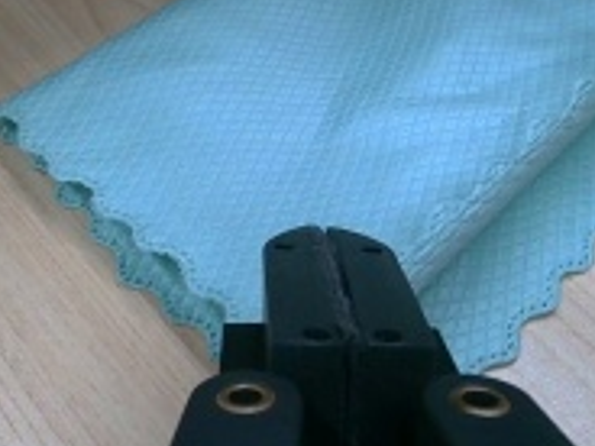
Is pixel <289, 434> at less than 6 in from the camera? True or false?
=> true
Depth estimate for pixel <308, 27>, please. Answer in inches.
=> 7.4 in
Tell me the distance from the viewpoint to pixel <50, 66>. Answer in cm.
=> 18.7 cm
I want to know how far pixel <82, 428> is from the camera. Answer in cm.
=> 12.4 cm
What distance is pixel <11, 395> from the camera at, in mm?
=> 129 mm
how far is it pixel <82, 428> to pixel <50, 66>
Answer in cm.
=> 10.4 cm
